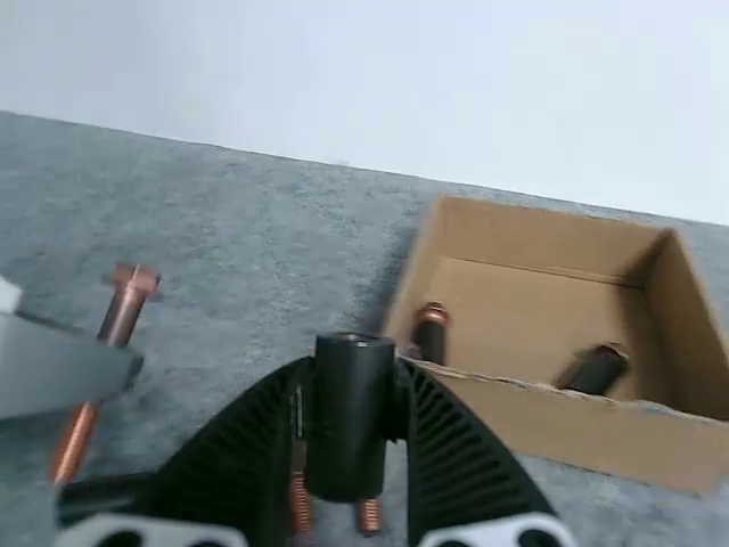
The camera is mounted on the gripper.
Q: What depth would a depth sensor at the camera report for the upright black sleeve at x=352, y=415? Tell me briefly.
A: Estimated at 117 mm.
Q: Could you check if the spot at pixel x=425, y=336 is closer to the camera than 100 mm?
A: Nope
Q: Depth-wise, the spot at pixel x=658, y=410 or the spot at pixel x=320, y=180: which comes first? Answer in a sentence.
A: The spot at pixel x=658, y=410 is in front.
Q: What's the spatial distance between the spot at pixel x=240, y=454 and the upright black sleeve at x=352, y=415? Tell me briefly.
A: Close to 32 mm.
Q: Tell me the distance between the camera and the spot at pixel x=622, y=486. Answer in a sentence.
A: Its depth is about 233 mm.
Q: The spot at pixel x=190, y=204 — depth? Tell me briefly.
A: Around 433 mm.
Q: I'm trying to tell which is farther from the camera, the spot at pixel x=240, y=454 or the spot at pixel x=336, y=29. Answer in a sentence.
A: It would be the spot at pixel x=336, y=29.
